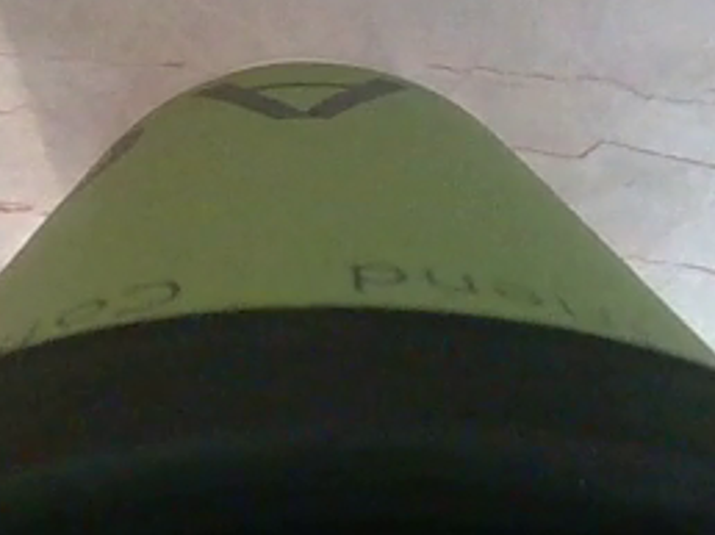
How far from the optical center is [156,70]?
0.142 m

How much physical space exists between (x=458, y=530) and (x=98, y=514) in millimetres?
17

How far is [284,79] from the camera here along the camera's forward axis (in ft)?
0.440

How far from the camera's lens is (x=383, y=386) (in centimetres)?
4.9

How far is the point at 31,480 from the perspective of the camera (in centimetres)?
4.7

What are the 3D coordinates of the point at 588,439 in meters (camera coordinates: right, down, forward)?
(0.010, 0.007, 0.049)

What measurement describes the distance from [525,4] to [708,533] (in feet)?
0.332

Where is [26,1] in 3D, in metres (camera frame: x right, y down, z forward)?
(-0.043, -0.034, 0.137)

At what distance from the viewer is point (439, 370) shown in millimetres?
50

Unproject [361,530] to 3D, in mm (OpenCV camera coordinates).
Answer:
(0, 12, 52)

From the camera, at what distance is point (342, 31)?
14.1 centimetres

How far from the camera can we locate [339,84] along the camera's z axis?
0.428ft

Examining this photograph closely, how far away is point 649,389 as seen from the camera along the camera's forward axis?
5.2 centimetres

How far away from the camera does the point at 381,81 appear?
137mm
